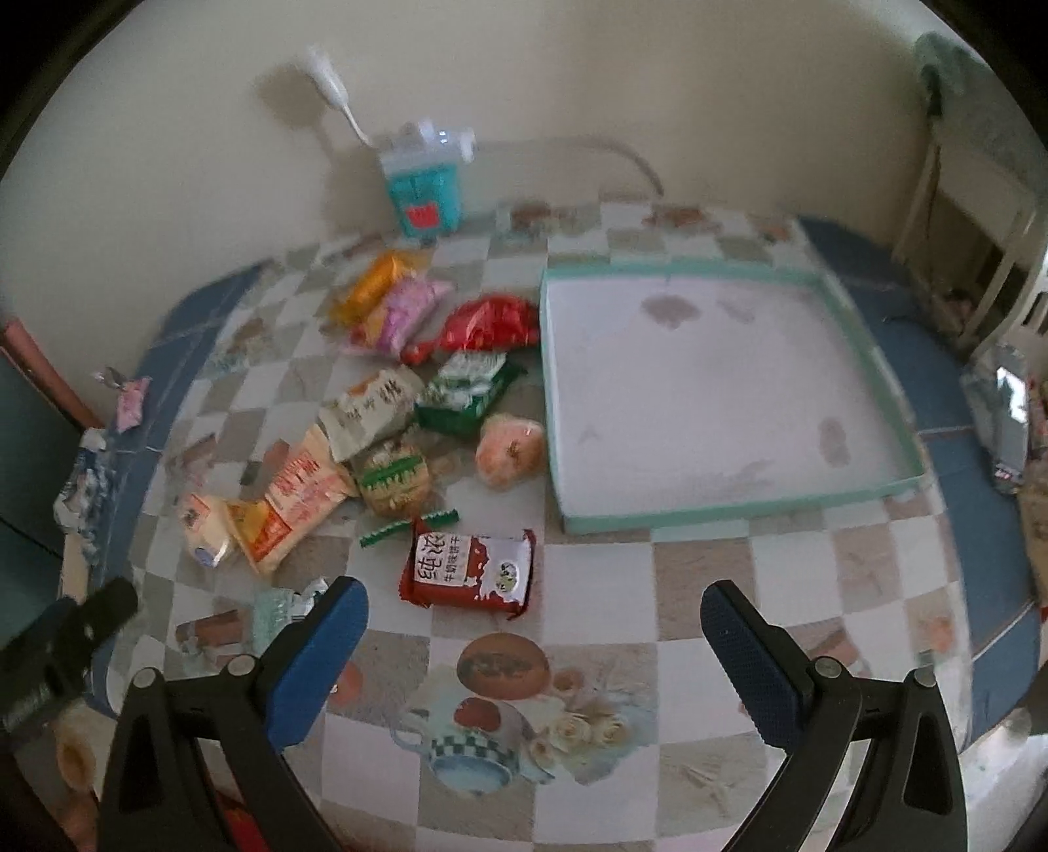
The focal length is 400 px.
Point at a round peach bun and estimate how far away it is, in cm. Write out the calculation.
Position in the image: (509, 451)
Edge pixels: (475, 450), (545, 450)
Apparent size = 545 - 475 = 70 px
Physical size ≈ 4.5 cm
Distance from the camera = focal length · physical size / apparent size = 400 · 4.5 / 70 = 25.7 cm
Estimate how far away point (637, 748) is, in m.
0.17
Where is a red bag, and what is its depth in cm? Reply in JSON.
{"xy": [488, 322], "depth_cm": 30.4}
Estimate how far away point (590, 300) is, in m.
0.34
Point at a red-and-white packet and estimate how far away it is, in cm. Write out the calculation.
Position in the image: (472, 569)
Edge pixels: (463, 607), (470, 536)
Apparent size = √((470 - 463)² + (607 - 536)²) = 71 px
Physical size ≈ 4.0 cm
Distance from the camera = focal length · physical size / apparent size = 400 · 4.0 / 71 = 22.5 cm
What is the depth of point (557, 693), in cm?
19.8
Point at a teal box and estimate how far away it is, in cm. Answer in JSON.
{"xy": [426, 191], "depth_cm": 38.3}
